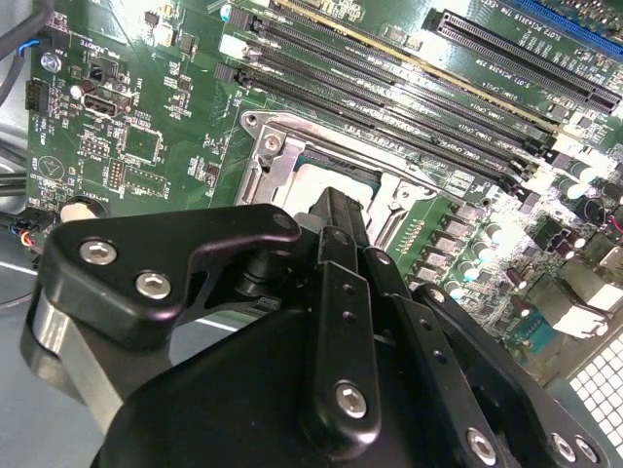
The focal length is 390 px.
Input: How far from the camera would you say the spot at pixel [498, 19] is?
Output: Somewhere near 6.3 inches.
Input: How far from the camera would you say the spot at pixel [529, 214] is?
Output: Somewhere near 8.2 inches.
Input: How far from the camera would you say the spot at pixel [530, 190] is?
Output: Somewhere near 7.1 inches.
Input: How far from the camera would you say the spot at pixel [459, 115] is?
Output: Somewhere near 7.0 inches.
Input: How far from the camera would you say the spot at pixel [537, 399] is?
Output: Somewhere near 3.5 inches.
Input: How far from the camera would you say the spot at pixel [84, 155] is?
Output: Somewhere near 7.4 inches.
